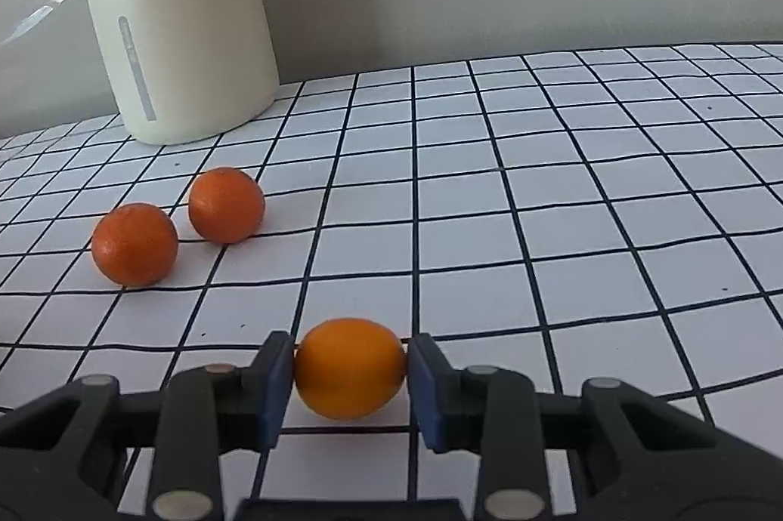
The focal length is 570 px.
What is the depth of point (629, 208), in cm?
24.2
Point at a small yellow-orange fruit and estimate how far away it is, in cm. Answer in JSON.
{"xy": [350, 368], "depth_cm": 12.9}
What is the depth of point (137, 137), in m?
0.421
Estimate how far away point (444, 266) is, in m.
0.234
